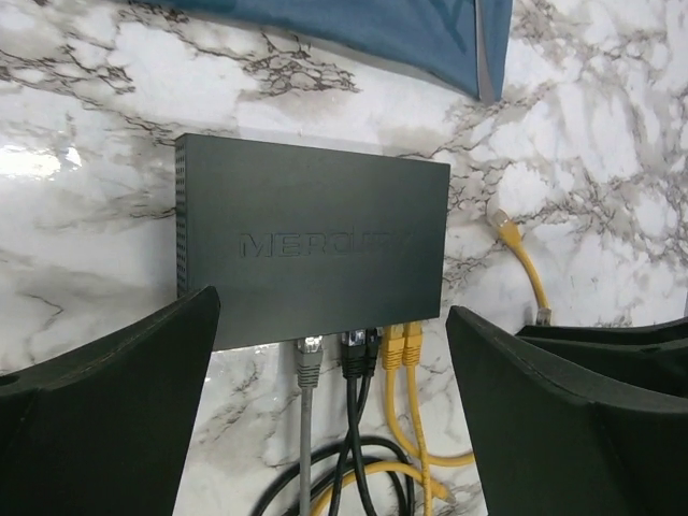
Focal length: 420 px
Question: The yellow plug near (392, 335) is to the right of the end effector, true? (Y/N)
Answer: Y

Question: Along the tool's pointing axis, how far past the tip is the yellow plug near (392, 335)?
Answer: 5.5 cm

